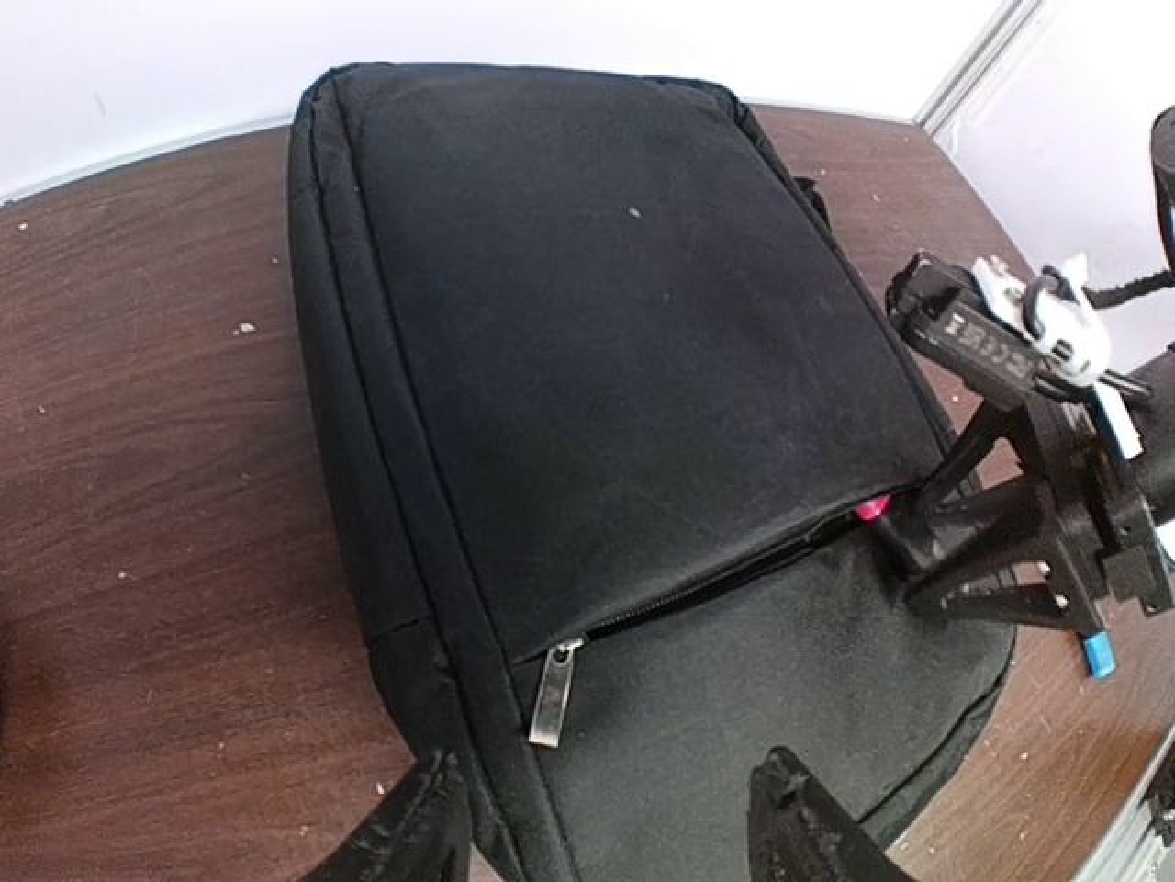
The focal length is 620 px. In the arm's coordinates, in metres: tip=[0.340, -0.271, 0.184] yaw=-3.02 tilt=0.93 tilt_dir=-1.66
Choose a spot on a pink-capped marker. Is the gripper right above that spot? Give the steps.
Pink-capped marker: pixel (871, 509)
Where the gripper would land: (534, 767)
Error right in the image ~ 0.126 m
Error up in the image ~ 0.092 m
Image right, in the arm's axes = (cos(yaw), sin(yaw)) = (cos(-3.02), sin(-3.02)) = (-0.993, -0.121)
Image up, in the arm's axes = (-sin(yaw), cos(yaw)) = (0.121, -0.993)
Move = error right * image right + error up * image up = 0.126 * (-0.993, -0.121) + 0.092 * (0.121, -0.993) = (-0.114, -0.107) m
Target = tip + move = (0.340, -0.271) + (-0.114, -0.107) = (0.226, -0.378) m
Length of the move = sqrt((-0.114)**2 + (-0.107)**2) = 0.156 m
Lined up (within 0.02 m)? 0.156 >= 0.02, so no
